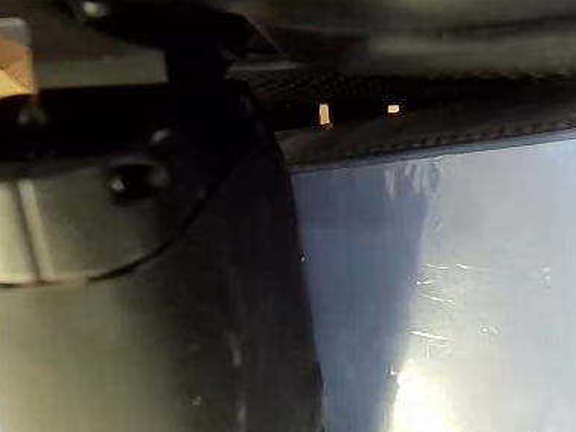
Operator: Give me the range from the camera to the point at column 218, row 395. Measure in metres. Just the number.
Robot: 0.057
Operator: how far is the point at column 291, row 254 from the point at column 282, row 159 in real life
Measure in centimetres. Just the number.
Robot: 1.4
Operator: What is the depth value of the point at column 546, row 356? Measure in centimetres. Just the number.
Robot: 7.3
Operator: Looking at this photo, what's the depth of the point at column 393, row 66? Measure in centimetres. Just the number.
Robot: 5.9
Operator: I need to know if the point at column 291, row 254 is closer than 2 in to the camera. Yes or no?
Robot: No.
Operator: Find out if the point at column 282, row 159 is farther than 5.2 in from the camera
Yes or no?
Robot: No.
